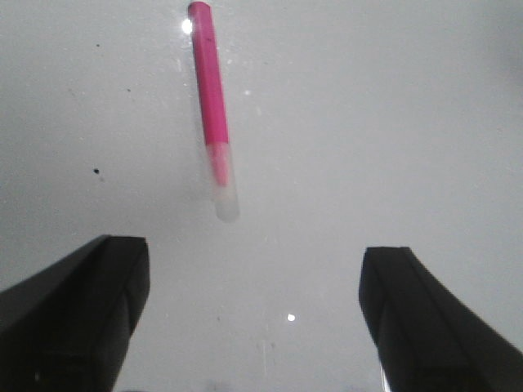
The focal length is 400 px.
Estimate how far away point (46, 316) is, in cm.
7.5
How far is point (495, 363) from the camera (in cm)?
6.8
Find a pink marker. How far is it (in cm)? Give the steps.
Location: (204, 40)
Opposite edges: (202, 112), (225, 109)
Apparent span = sqrt((225 - 202)^2 + (112 - 109)^2) = 23 px
True span: about 1.5 cm
Distance from the camera = focal length * true span / apparent span = 400 * 1.5 / 23 = 26.1 cm
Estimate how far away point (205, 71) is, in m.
0.256
